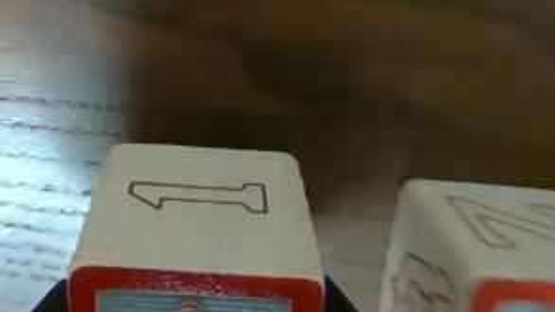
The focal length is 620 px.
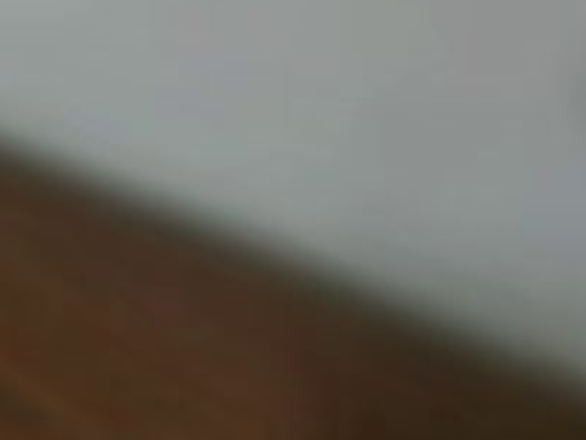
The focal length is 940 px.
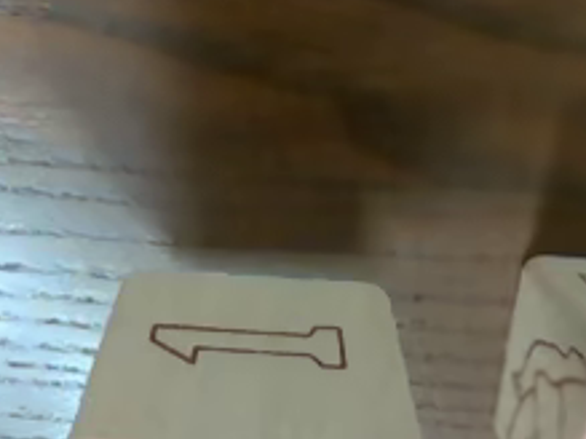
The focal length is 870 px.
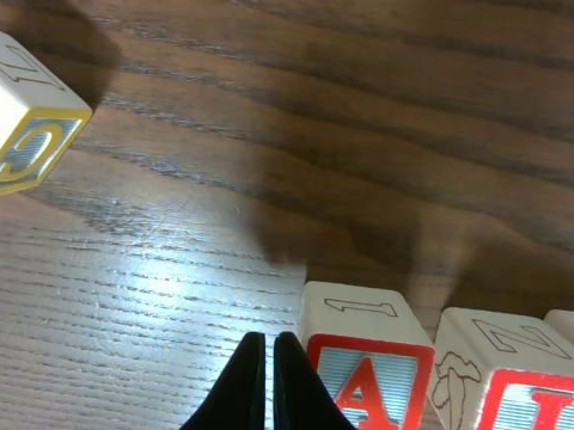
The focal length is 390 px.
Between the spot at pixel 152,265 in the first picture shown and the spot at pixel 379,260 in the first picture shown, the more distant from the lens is the spot at pixel 379,260 in the first picture shown.
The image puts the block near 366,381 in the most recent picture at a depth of 9 centimetres.
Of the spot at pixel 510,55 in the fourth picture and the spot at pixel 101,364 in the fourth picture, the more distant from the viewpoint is the spot at pixel 101,364 in the fourth picture.
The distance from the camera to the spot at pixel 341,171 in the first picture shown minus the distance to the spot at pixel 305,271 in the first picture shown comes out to 4 centimetres.
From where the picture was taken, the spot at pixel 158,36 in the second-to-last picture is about 12 centimetres away.
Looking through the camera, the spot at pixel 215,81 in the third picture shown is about 12 centimetres away.
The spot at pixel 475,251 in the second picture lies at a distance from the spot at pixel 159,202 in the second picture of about 9 centimetres.
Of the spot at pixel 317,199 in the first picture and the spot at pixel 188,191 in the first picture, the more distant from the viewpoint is the spot at pixel 317,199 in the first picture.
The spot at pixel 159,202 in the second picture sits 28 centimetres from the camera.
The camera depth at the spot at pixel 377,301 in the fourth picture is 11 centimetres.
